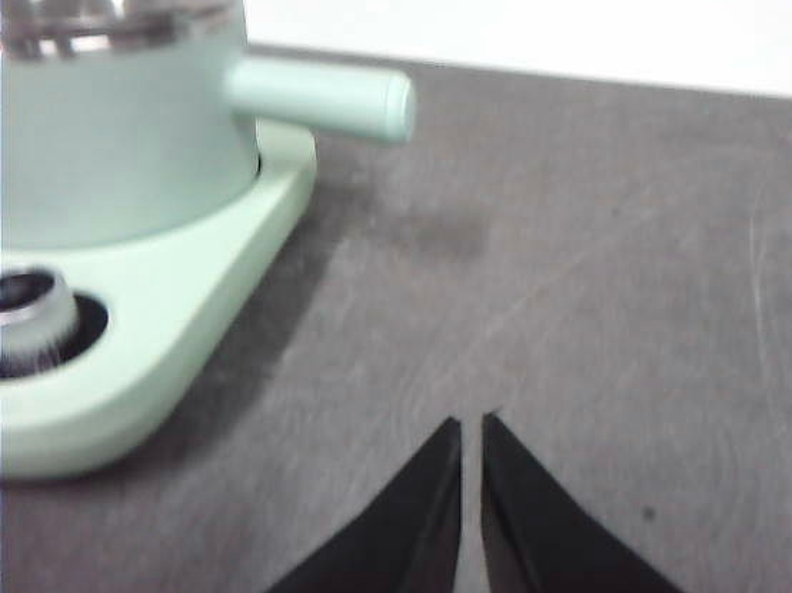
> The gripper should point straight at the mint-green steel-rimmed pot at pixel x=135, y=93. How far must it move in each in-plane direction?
left 5.2 inches, up 2.0 inches
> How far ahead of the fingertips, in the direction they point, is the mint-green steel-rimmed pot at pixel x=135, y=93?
6.4 inches
